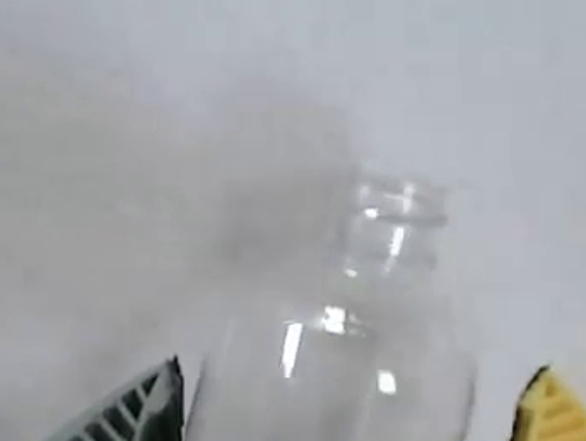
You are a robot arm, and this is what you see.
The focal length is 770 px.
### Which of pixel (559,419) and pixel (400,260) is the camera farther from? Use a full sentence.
Ranking pixel (559,419) and pixel (400,260) by depth, the farther comes out as pixel (400,260).

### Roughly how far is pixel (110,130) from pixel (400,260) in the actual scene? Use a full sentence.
Pixel (400,260) lies at a distance from pixel (110,130) of about 6cm.

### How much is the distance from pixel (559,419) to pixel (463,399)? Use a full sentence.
The straight-line distance between pixel (559,419) and pixel (463,399) is 3cm.

